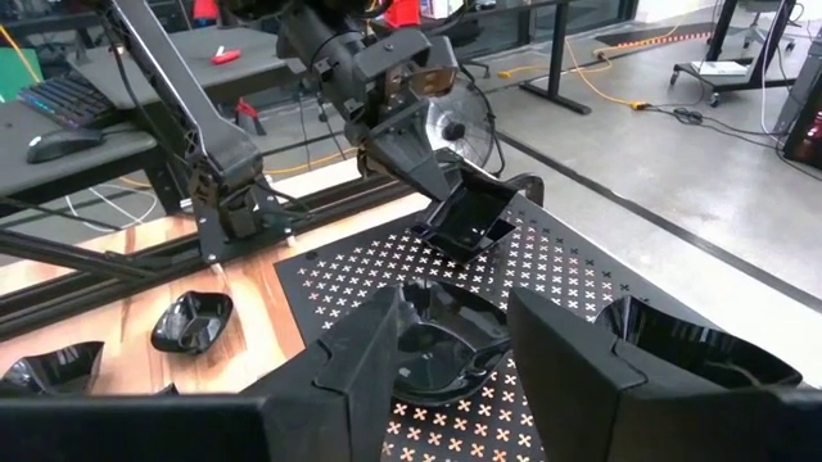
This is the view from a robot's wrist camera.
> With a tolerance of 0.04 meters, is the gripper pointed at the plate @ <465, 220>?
No
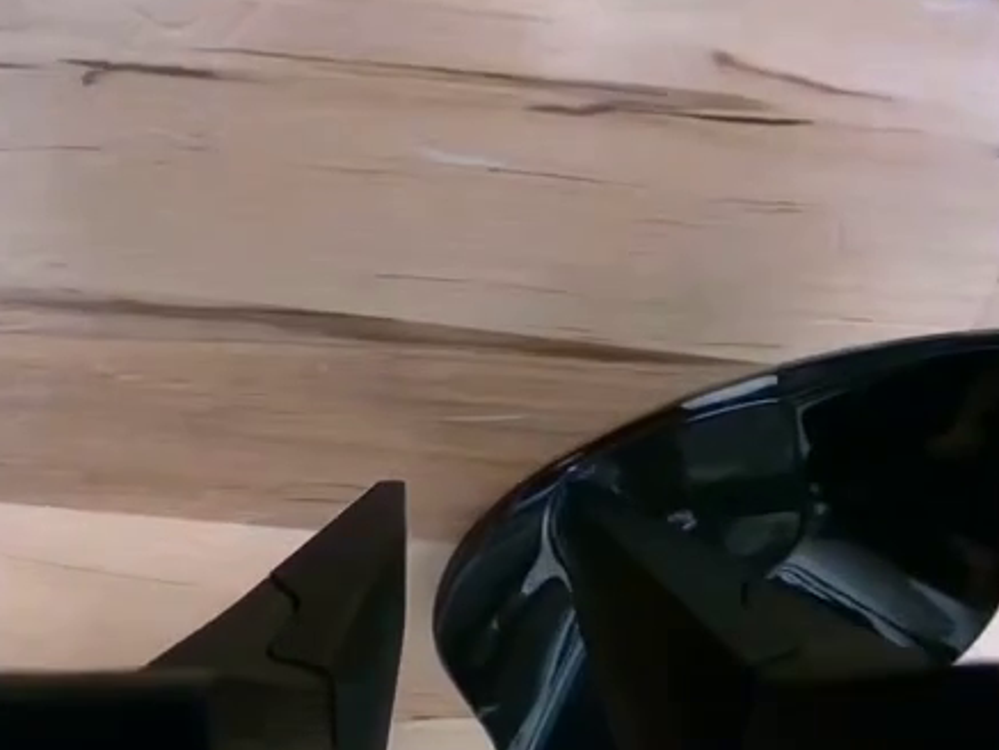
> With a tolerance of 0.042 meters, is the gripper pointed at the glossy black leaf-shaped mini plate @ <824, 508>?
No
